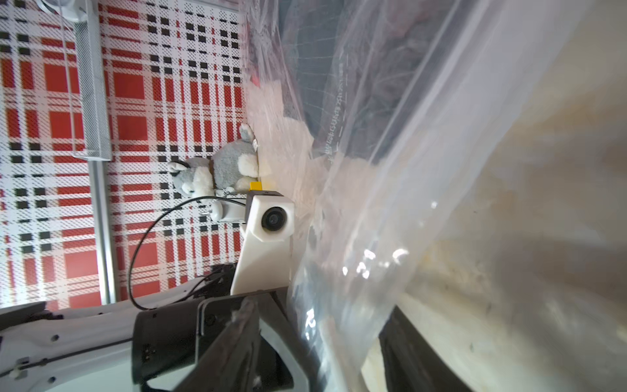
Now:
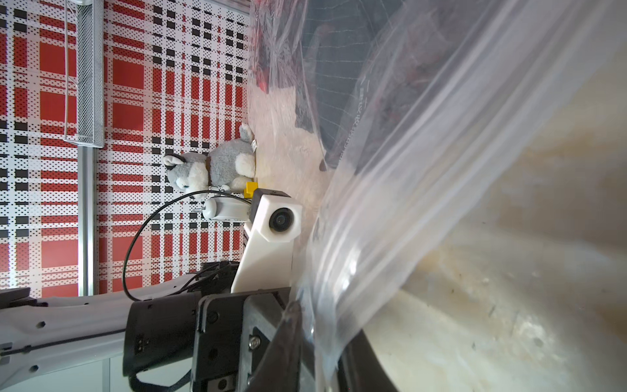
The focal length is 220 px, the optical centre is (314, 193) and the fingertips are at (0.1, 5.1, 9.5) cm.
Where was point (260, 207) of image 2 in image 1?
[252, 209]
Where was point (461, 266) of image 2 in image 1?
[454, 260]
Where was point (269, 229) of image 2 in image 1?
[262, 229]
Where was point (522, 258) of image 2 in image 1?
[519, 248]
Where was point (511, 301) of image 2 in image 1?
[509, 296]
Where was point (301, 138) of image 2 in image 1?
[292, 130]
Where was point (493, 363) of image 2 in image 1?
[493, 366]
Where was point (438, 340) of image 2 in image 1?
[435, 342]
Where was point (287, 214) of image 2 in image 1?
[279, 212]
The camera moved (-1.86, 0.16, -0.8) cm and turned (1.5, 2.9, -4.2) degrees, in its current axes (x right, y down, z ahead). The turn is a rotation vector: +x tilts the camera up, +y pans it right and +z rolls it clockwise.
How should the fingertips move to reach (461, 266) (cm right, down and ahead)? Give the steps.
Same point in image 1: (454, 260)
Lens distortion: small
Corrected for the turn = (454, 260) rotated by (-1.5, -2.9, 4.2) degrees = (435, 274)
Shift in x = 435 - 461 = -26 px
Pixels from centre = 435 - 314 = 121 px
Depth = (focal length × move right - pixels from centre × move ahead) / shift = (220 × (-1.86) - 121 × (-0.8)) / (-26) = (-409.2 - (-96.8)) / (-26) = -312.4 / (-26) = 12.0 cm
Right of the camera ≈ 8.0 cm
Down from the camera ≈ 3.7 cm
Offset = (right, down, depth) - fingertips = (8.0, 3.7, 12.0) - (0.1, 5.1, 9.5) = (7.9, -1.4, 2.5) cm
Would closing now pinch that exact spot? no
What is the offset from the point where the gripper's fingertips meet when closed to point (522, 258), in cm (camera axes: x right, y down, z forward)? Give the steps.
Same point in image 1: (519, 248)
Lens distortion: small
Corrected for the turn = (519, 248) rotated by (-1.5, -2.9, 4.2) degrees = (496, 266)
Shift in x = 496 - 522 = -26 px
Pixels from centre = 496 - 314 = 182 px
Depth = (focal length × move right - pixels from centre × move ahead) / shift = (220 × (-1.86) - 182 × (-0.8)) / (-26) = (-409.2 - (-145.6)) / (-26) = -263.6 / (-26) = 10.1 cm
Right of the camera ≈ 9.6 cm
Down from the camera ≈ 2.8 cm
Offset = (right, down, depth) - fingertips = (9.6, 2.8, 10.1) - (0.1, 5.1, 9.5) = (9.5, -2.3, 0.6) cm
Would closing now pinch that exact spot? no
